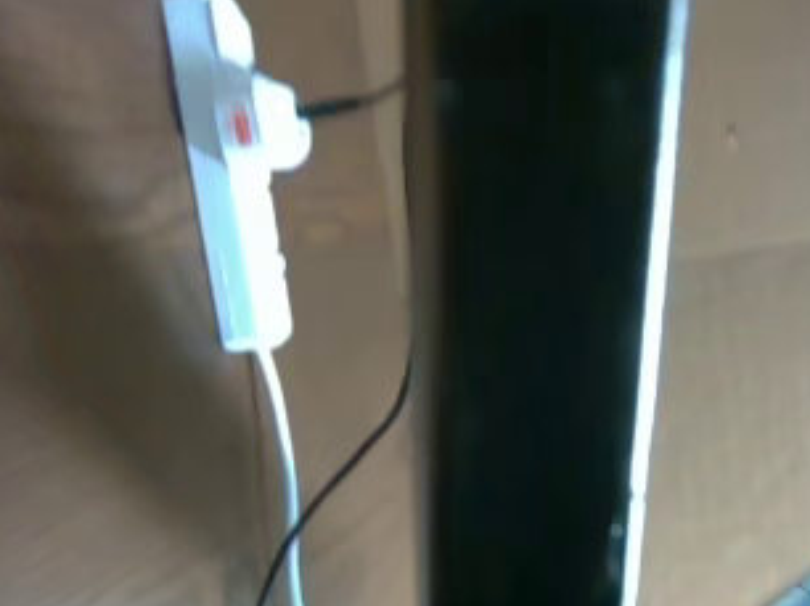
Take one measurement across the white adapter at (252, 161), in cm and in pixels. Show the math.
Actual size ≈ 6.7 cm
Edge pixels: (192, 173), (307, 152)
Size in pixels = √((307 − 192)² + (173 − 152)²) = 117 px
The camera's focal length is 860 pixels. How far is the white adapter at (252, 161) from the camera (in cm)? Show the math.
Depth = focal length × actual size ÷ size in pixels = 860 × 6.7 ÷ 117 = 49.2 cm
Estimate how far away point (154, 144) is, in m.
0.46
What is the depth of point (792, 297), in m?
0.91
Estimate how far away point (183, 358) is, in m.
0.47
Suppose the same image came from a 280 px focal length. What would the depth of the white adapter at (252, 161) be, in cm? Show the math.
Depth = focal length × actual size ÷ size in pixels = 280 × 6.7 ÷ 117 = 16.0 cm
